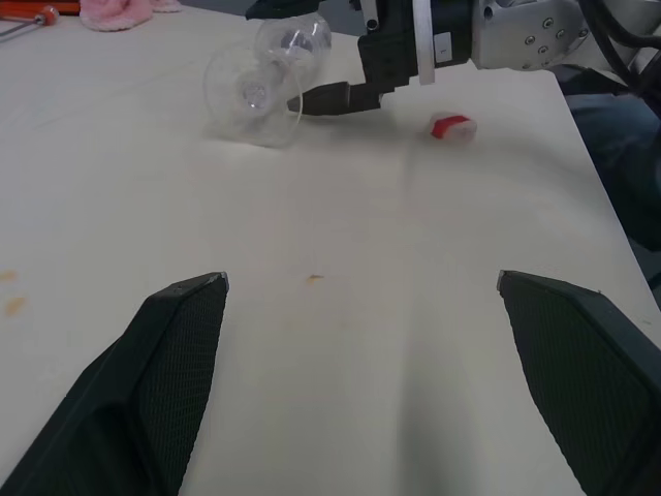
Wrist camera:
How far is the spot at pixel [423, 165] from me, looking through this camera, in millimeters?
304 mm
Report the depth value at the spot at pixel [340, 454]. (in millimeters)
138 mm
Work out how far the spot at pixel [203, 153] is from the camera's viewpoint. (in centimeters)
28.1 cm
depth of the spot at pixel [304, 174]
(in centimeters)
27.8 cm
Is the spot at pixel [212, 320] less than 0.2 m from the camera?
yes
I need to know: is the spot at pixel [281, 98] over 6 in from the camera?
yes
